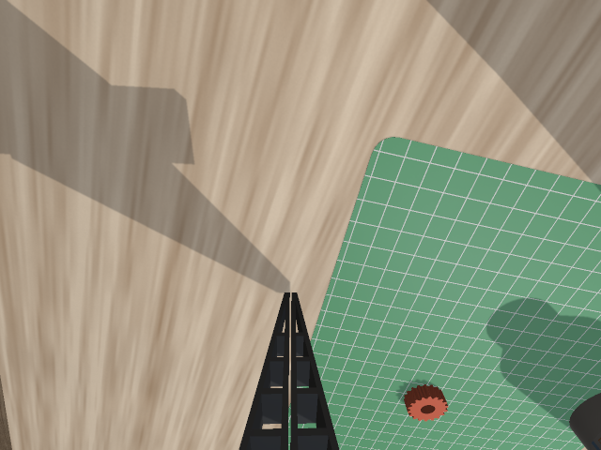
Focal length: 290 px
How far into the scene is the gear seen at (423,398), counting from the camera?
16.5cm
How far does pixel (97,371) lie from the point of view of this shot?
17.3cm
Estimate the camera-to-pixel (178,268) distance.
13.9cm
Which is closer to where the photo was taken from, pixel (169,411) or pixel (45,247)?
pixel (45,247)
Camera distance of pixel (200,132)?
11.1cm
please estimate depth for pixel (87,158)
11.6cm
